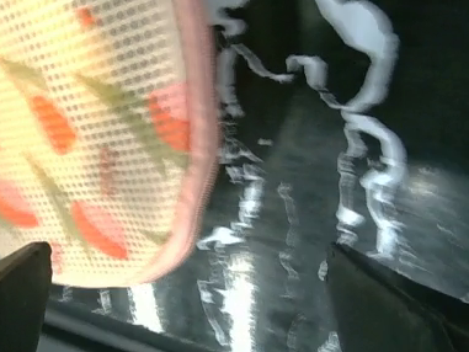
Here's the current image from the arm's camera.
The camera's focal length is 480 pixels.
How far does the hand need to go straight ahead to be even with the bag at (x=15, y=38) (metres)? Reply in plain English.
It's 0.055 m.

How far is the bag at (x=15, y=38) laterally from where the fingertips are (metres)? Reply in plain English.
Something like 0.054 m to the left.

